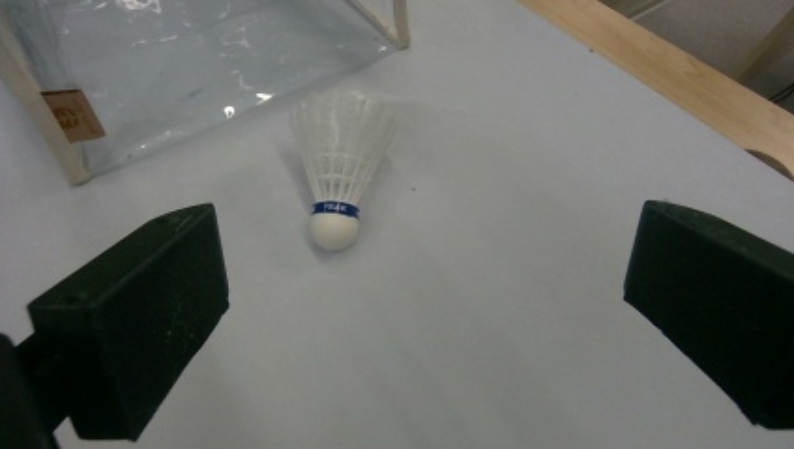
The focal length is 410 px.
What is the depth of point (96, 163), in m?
0.251
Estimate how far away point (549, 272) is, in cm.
22.8
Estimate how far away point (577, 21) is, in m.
0.384
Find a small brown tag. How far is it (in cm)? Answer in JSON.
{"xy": [64, 115], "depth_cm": 21.5}
